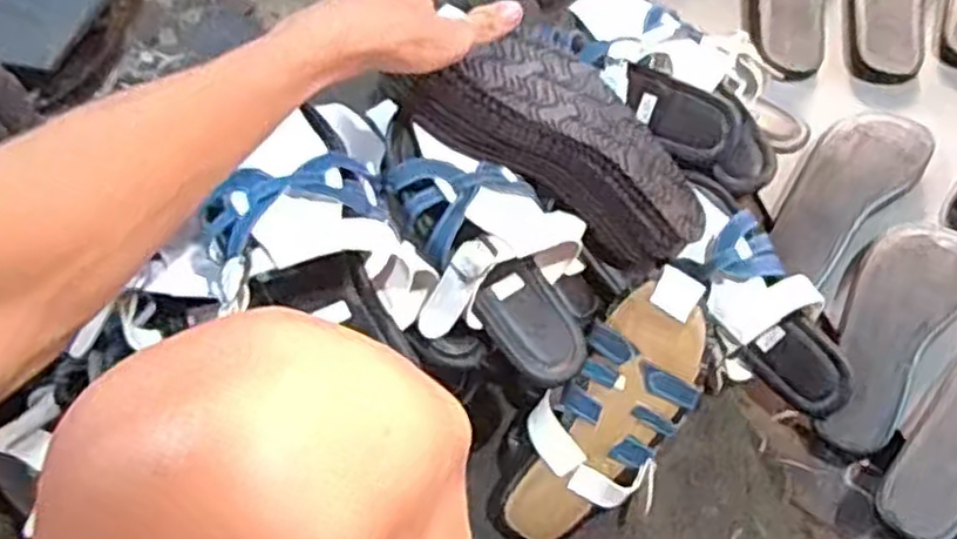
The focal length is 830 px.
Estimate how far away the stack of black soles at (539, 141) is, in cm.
64.3
